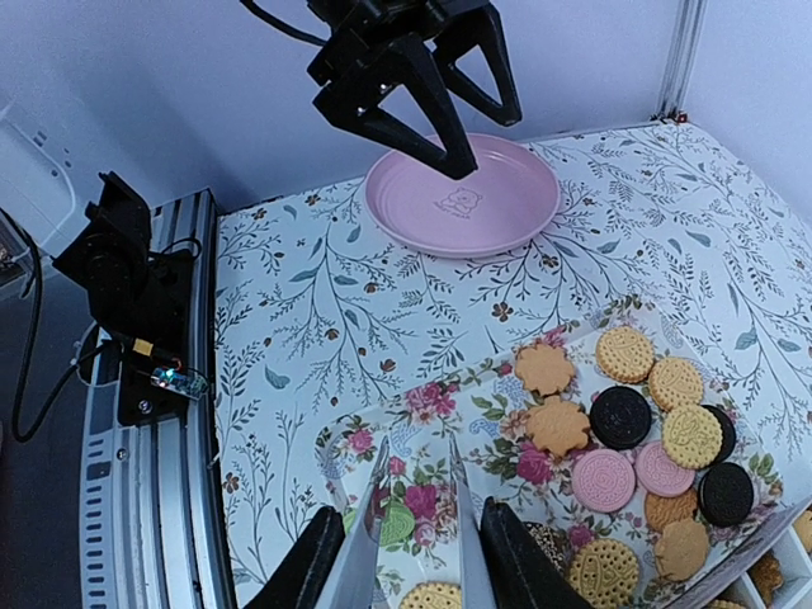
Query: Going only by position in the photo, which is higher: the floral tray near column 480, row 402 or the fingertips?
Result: The floral tray near column 480, row 402.
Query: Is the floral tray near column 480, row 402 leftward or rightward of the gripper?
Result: Right.
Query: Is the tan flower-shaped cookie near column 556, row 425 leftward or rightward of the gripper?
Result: Right.
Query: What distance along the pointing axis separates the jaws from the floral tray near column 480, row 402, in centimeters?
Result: 18.0 cm.
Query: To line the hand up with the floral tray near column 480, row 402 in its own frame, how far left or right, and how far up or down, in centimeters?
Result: 5.2 cm right, 10.7 cm down.
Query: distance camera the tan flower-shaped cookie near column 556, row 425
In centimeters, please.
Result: 26.9 cm.
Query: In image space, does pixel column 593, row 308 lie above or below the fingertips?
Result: Above.
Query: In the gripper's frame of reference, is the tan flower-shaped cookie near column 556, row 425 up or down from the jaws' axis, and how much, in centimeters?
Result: 10.2 cm down.
